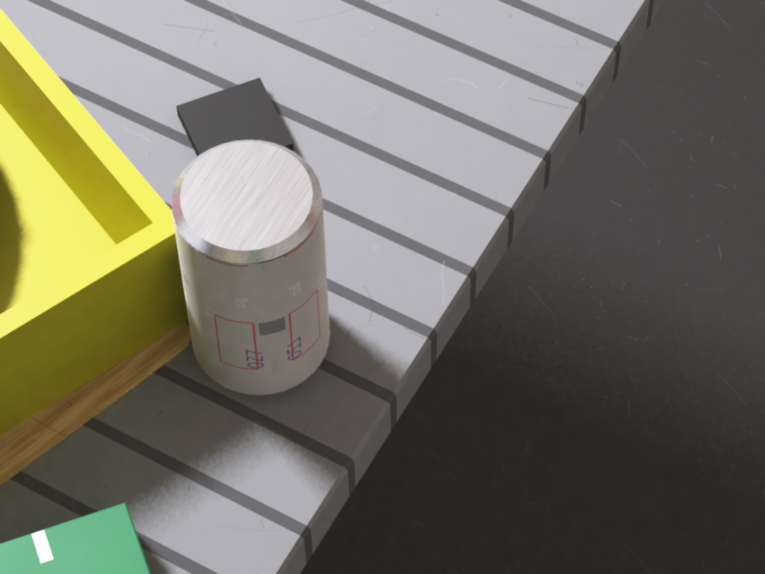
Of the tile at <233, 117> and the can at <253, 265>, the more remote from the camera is the tile.
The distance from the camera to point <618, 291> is 215 centimeters.
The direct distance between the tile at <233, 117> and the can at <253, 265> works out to 19 centimeters.
